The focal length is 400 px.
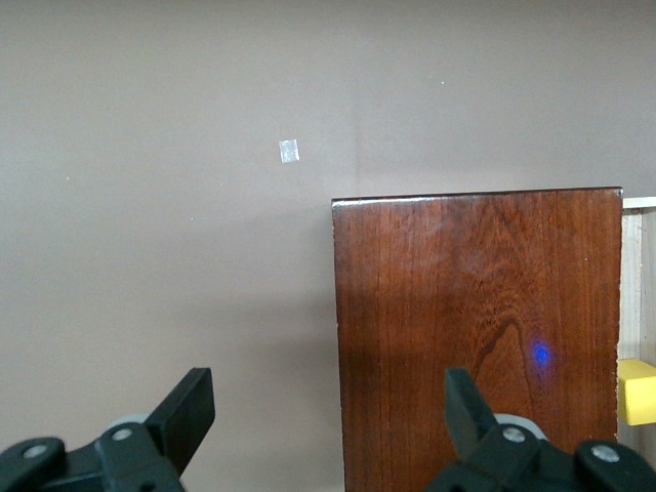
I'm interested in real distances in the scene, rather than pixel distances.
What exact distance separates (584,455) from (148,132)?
592mm

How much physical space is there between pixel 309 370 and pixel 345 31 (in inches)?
18.66

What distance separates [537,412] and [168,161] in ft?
1.748

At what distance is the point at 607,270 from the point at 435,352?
16.9 centimetres

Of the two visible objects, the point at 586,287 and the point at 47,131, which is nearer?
the point at 586,287

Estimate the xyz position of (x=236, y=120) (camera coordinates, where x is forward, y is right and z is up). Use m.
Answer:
(0.545, -0.131, 0.179)

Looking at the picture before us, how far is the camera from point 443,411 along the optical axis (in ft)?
1.191

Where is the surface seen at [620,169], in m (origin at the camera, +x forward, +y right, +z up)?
(0.544, 0.400, 0.112)

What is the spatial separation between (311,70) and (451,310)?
375 millimetres

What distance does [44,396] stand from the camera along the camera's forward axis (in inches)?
23.05

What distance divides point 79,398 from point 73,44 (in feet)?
1.654

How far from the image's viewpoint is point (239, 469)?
590 millimetres

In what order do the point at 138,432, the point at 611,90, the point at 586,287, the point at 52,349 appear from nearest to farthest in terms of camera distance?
the point at 138,432
the point at 586,287
the point at 611,90
the point at 52,349

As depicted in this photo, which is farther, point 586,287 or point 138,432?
point 586,287

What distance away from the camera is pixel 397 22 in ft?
1.740

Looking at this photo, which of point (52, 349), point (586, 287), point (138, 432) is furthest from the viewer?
point (52, 349)

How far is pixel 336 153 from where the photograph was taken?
1.797 feet

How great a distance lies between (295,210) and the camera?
55.5cm

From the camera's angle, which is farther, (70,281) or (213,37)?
(70,281)

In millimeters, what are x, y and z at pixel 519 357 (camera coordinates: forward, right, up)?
(358, 170, -97)

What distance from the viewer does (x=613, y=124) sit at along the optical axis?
1.765 feet

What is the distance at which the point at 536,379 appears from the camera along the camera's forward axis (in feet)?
1.180

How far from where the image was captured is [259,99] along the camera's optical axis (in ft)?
1.779
